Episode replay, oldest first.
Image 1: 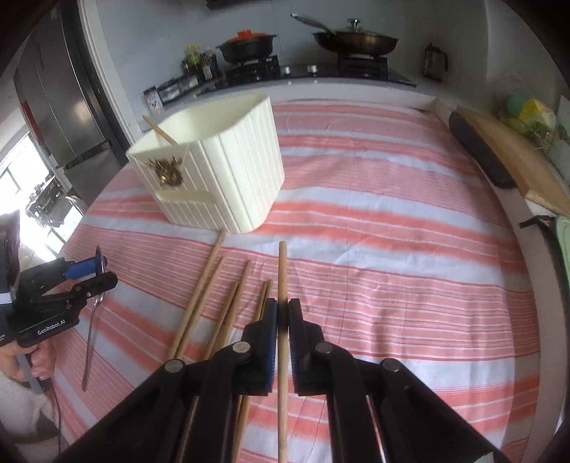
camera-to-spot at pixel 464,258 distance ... 0.177 m
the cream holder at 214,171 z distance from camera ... 0.174 m
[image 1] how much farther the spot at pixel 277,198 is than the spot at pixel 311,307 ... 0.088 m
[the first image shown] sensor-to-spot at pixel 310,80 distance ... 0.491 m
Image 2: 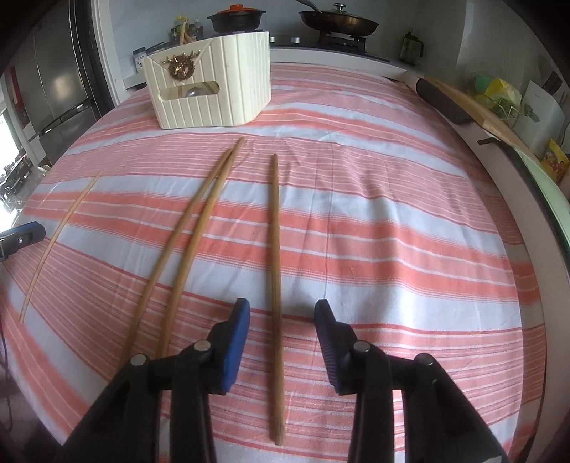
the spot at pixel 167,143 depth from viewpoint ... 0.232 m
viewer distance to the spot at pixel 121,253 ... 0.146 m
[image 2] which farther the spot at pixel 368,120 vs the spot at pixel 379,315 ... the spot at pixel 368,120
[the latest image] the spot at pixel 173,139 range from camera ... 0.235 m
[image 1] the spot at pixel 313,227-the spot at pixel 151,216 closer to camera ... the spot at pixel 313,227
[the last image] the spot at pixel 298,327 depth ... 0.121 m
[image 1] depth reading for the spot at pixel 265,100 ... 0.197 m
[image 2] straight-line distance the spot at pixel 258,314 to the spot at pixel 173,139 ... 0.244 m
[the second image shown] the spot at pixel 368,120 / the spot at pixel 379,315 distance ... 0.270 m
